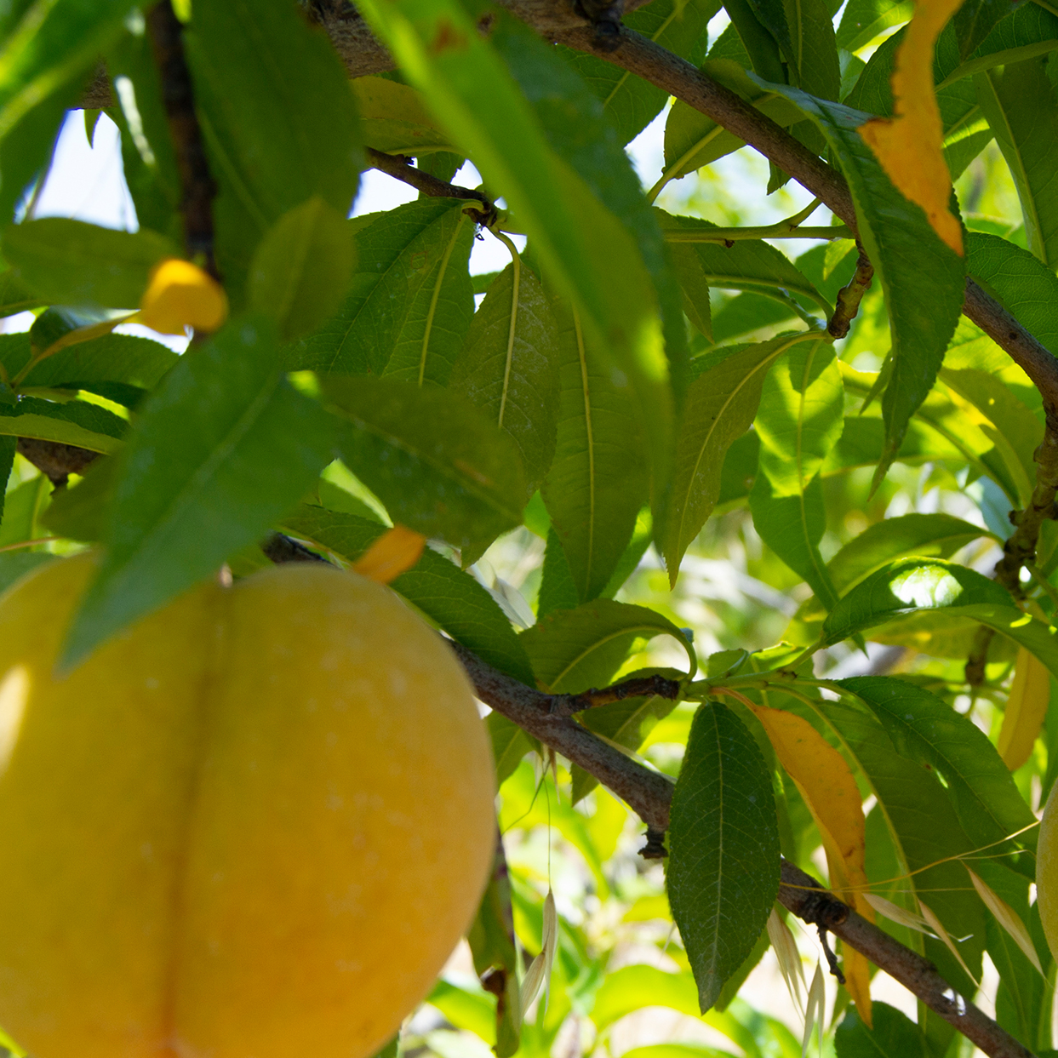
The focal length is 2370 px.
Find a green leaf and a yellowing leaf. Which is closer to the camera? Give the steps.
Green leaf: pixel (892, 264), depth ≈ 45.8 cm
Yellowing leaf: pixel (914, 85), depth ≈ 40.3 cm
Depths: 40.3 < 45.8
Answer: yellowing leaf
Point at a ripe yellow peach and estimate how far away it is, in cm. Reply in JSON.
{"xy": [210, 830], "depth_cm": 31.8}
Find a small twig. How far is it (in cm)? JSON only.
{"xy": [184, 130], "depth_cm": 33.6}
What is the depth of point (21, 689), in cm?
32.1
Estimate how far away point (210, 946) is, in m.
0.318
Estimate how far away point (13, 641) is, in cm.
32.5
